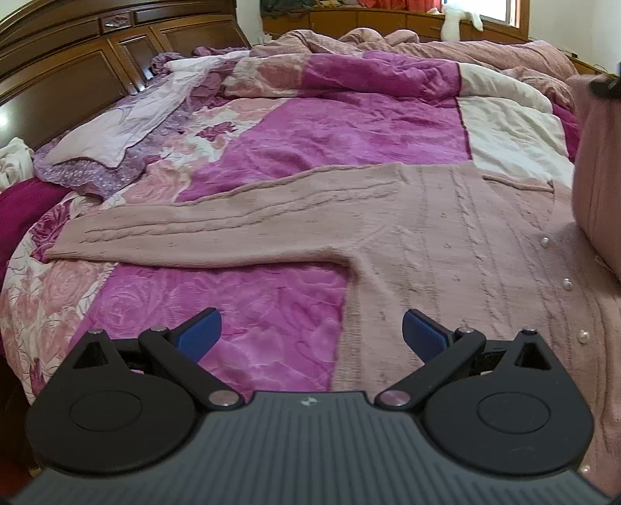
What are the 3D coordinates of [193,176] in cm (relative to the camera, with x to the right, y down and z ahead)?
(-17.2, -10.0, 39.6)

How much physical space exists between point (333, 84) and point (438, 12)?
1.920m

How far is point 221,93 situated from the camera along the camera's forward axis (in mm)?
701

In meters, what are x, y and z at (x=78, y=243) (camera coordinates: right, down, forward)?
(-0.317, -0.001, 0.304)

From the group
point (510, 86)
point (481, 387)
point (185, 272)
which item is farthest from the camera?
point (510, 86)

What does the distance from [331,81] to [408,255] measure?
529mm

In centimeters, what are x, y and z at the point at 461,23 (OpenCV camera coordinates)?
(111.3, -163.0, 145.7)

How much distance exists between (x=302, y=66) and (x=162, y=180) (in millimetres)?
448

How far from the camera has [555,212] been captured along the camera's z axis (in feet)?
0.987

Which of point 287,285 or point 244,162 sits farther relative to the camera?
point 244,162

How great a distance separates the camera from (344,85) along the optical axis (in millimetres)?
611

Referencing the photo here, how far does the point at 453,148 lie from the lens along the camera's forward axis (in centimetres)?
44.7

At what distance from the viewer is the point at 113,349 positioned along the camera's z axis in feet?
0.227

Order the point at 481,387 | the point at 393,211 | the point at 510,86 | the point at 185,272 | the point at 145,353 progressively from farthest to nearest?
1. the point at 510,86
2. the point at 393,211
3. the point at 185,272
4. the point at 145,353
5. the point at 481,387

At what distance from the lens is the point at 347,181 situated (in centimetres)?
34.8

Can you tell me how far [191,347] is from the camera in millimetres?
105

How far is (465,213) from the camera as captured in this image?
31.1cm

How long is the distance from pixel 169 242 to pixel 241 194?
109 millimetres

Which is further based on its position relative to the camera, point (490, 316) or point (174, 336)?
point (490, 316)

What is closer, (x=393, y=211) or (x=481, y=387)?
(x=481, y=387)

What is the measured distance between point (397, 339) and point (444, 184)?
0.779ft

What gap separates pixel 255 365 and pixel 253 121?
518 millimetres

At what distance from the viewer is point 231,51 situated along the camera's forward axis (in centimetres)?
119.7
